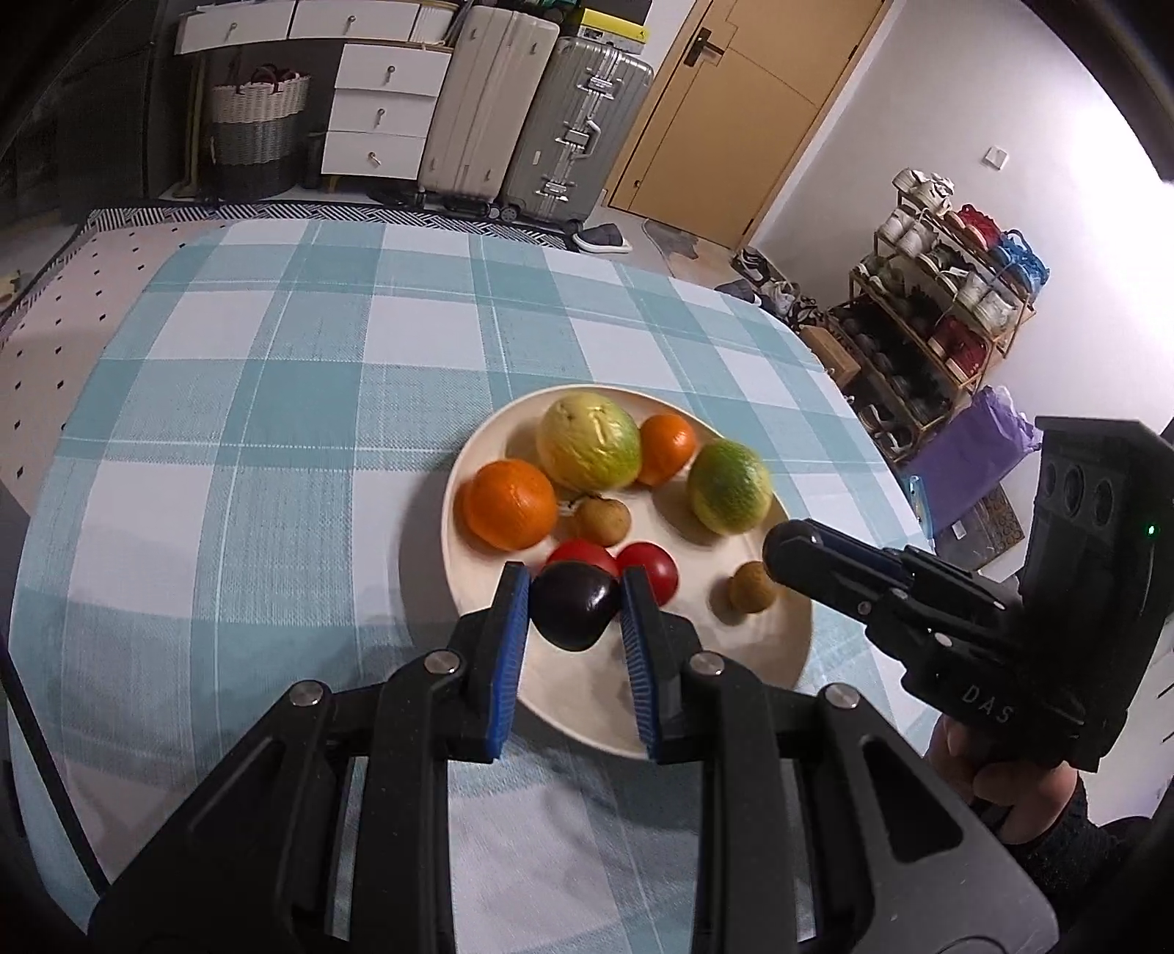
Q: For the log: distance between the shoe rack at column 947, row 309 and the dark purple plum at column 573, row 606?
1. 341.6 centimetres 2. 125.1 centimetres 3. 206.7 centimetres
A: 3.
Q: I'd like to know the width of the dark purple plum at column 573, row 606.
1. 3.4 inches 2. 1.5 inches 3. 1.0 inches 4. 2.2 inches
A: 3.
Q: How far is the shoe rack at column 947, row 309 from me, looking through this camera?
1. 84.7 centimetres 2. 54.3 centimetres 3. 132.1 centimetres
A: 3.
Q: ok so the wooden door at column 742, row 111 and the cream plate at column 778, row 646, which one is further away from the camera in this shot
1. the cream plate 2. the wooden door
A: 2.
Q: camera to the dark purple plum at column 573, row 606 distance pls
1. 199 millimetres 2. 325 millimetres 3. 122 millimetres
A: 3.
